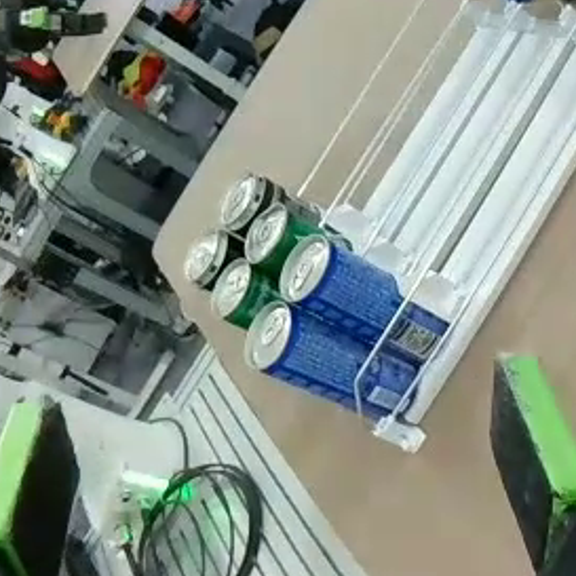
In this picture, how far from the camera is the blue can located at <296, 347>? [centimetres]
about 51.4 centimetres
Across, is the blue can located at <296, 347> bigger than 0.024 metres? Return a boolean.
true
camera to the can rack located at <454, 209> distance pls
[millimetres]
about 655 millimetres
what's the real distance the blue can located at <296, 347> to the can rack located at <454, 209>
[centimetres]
about 21.1 centimetres
